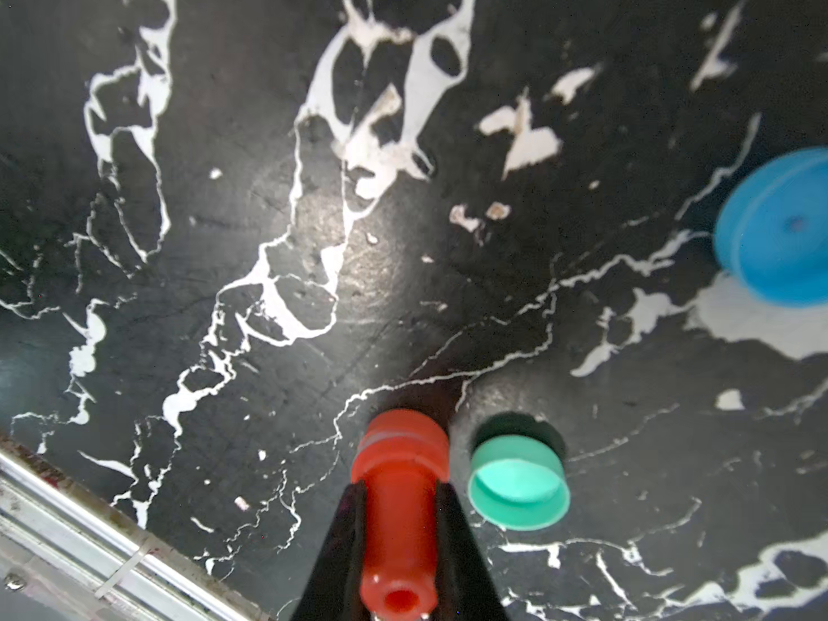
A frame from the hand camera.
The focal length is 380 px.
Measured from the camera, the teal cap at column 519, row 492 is 10.6 cm away.
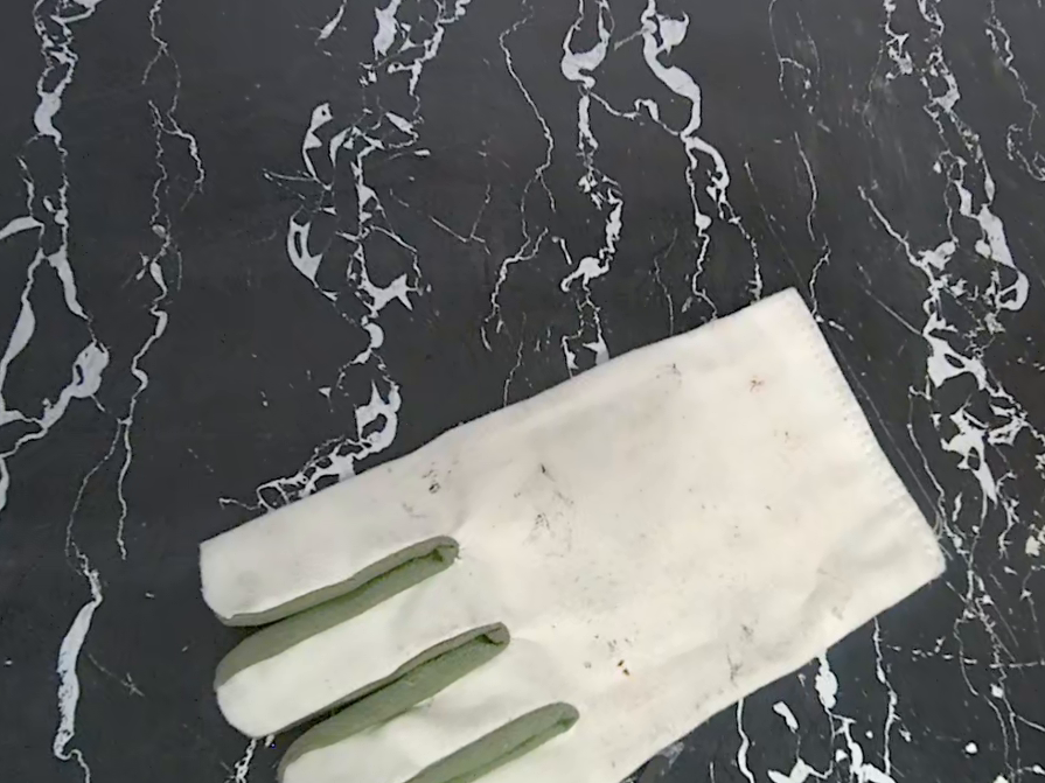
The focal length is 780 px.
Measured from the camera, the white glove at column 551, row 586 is 28.5 cm away.
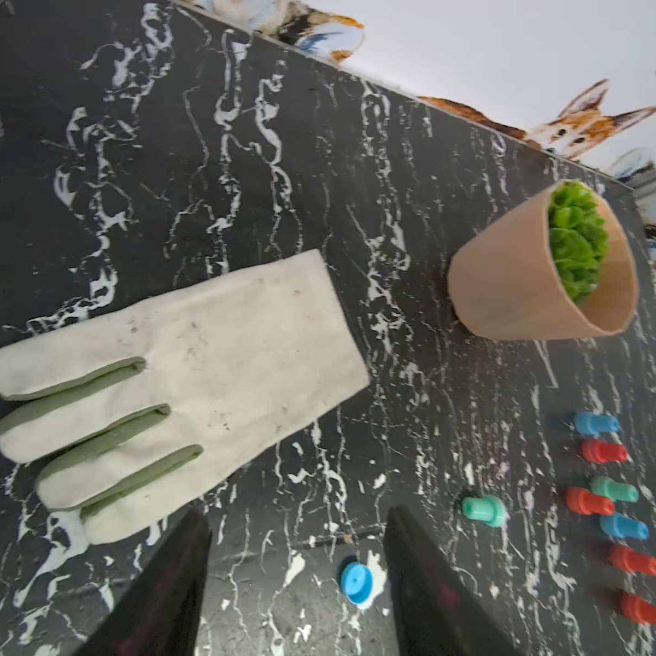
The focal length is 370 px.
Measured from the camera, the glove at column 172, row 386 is 26.1 cm away.
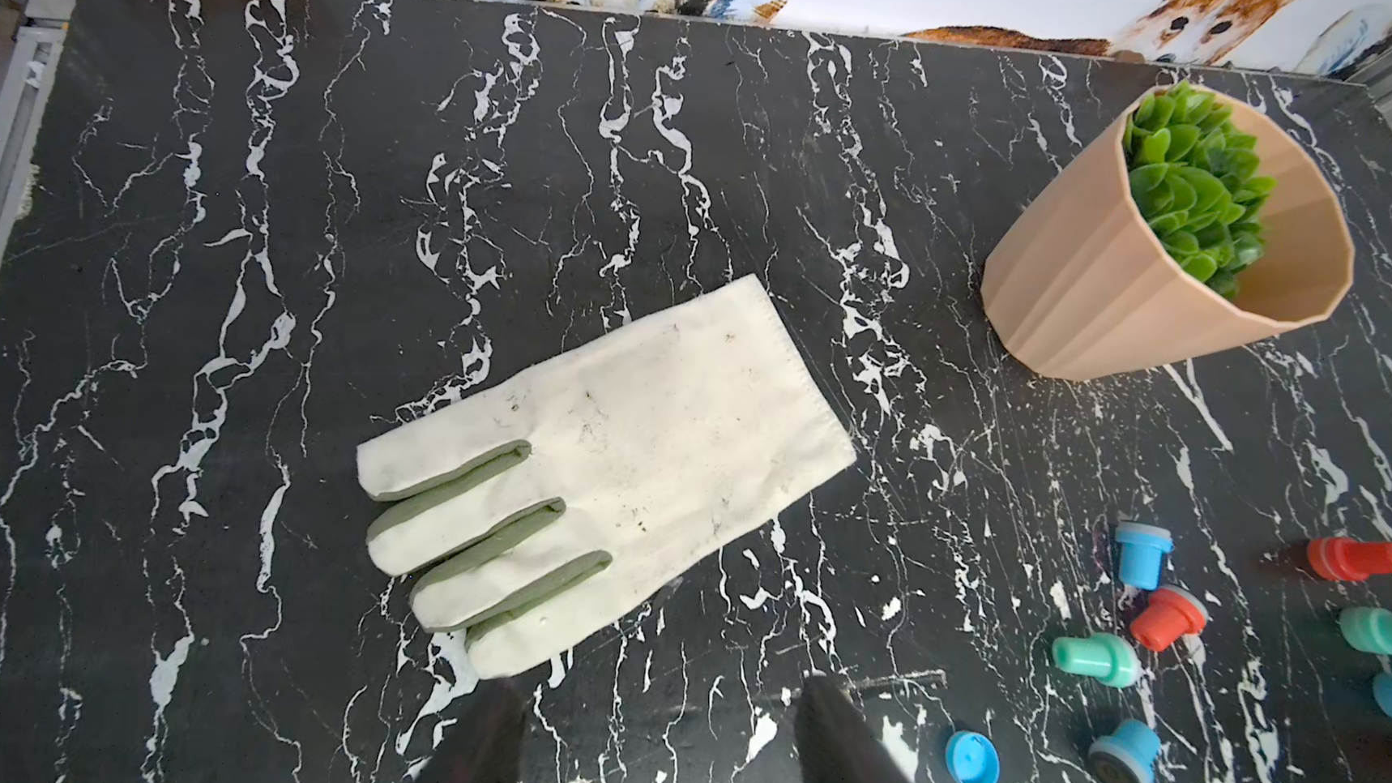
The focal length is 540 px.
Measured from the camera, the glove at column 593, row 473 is 29.6 cm away.
